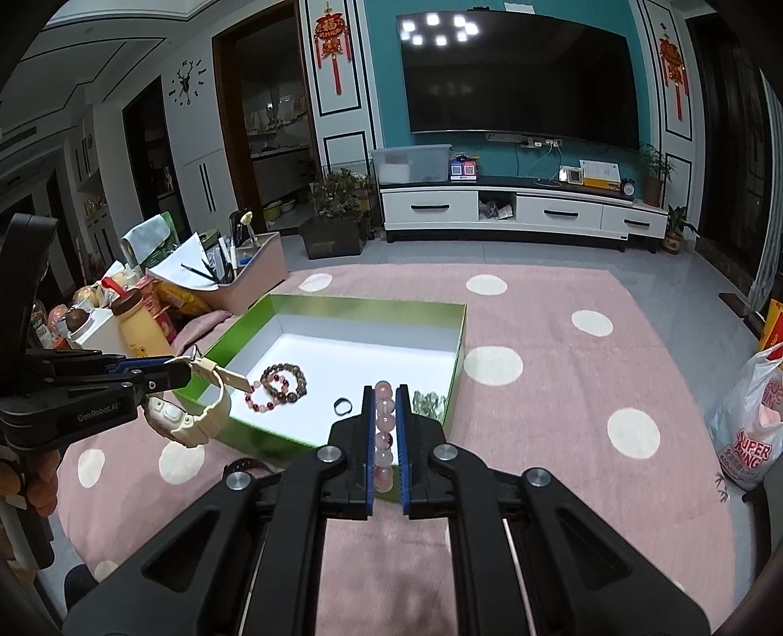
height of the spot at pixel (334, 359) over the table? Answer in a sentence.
It's 0mm up.
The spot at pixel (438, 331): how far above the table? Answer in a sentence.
Its height is 32mm.
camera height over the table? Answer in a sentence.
It's 250mm up.
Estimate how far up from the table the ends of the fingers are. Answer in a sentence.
The drop is 148mm.
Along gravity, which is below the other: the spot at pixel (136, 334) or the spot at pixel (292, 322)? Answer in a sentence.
The spot at pixel (292, 322) is lower.
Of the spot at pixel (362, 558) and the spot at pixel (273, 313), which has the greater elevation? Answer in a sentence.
The spot at pixel (273, 313) is higher.
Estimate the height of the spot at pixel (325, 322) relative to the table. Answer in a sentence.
It's 31mm up.
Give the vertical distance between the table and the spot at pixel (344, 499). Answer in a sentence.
Its height is 181mm.
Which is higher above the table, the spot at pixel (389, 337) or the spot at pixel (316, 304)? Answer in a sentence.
The spot at pixel (316, 304) is higher.
